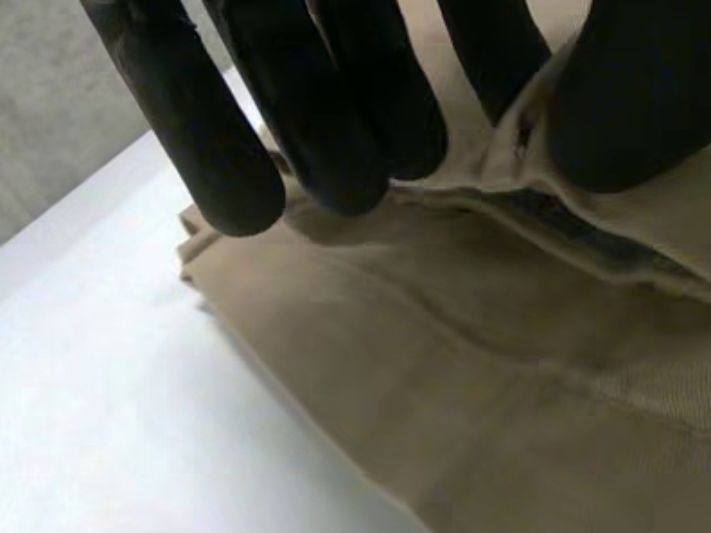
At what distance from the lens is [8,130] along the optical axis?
564mm

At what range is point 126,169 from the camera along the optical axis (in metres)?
0.575

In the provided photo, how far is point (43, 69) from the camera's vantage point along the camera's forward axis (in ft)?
1.875

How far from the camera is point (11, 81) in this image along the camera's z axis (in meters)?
0.560

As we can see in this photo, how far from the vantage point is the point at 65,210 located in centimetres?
56.7

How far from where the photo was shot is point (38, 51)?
568mm

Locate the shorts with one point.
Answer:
(710, 467)

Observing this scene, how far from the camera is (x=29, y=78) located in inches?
22.31

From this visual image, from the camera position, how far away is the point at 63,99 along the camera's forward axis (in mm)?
583
